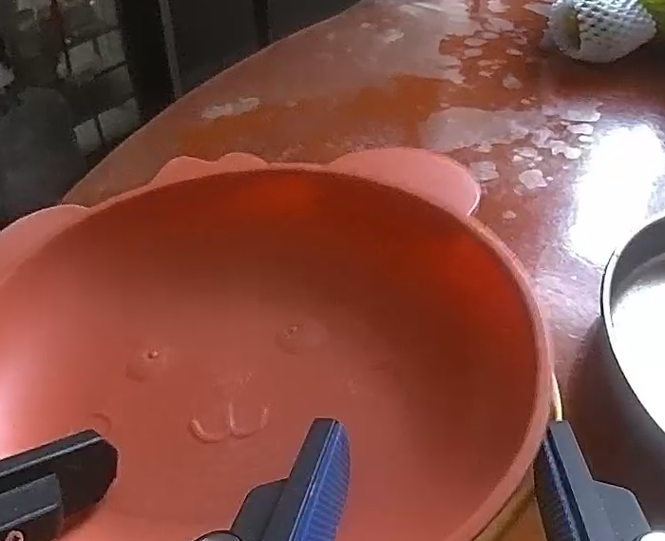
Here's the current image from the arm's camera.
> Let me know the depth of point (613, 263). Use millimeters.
172 mm
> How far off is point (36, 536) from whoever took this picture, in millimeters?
104 mm
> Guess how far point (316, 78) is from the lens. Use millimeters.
329 mm
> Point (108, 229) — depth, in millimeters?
174 mm
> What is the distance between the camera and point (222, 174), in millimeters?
181 mm
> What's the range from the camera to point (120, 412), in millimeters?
154 mm
